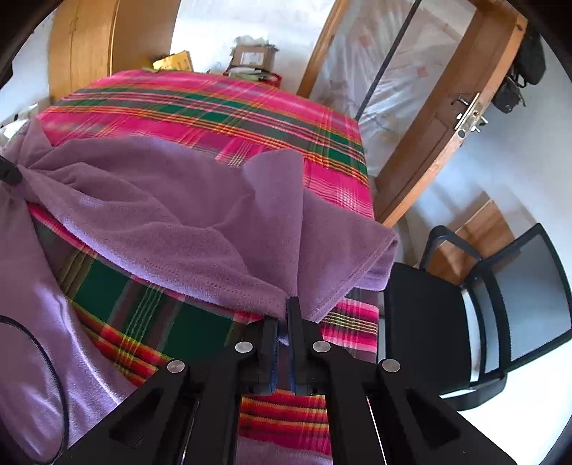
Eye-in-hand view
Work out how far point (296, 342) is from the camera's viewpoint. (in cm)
It's 8.4 cm away.
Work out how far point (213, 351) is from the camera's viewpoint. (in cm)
It's 12.0 cm away.
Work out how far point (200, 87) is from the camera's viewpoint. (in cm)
It's 35.1 cm away.
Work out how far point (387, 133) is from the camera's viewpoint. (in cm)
It's 142.9 cm away.
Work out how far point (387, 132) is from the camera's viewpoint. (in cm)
It's 141.8 cm away.
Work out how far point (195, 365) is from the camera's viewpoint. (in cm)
It's 6.8 cm away.
